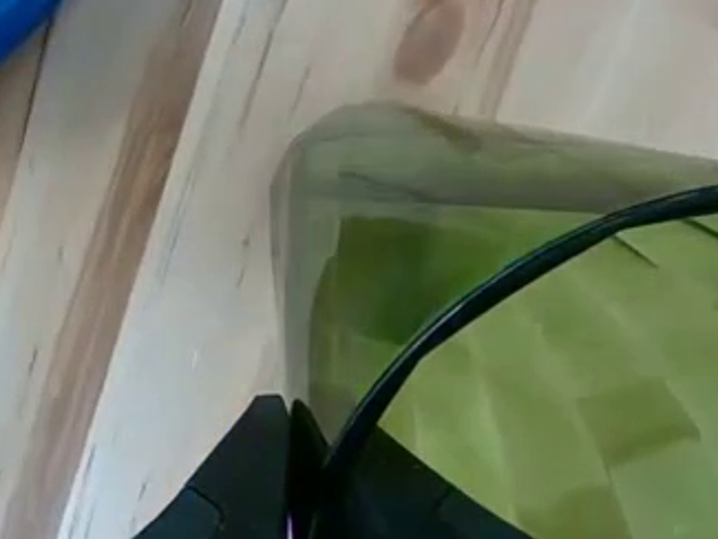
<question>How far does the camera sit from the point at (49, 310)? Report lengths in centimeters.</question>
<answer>21.5</answer>
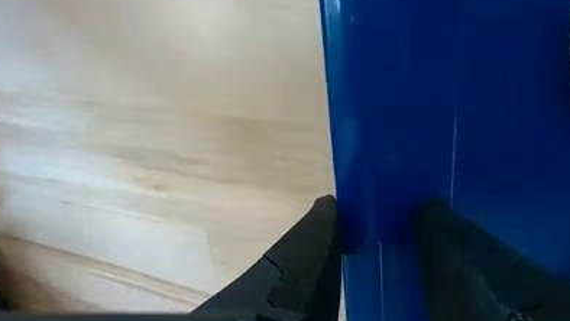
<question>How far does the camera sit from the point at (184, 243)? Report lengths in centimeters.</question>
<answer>17.8</answer>
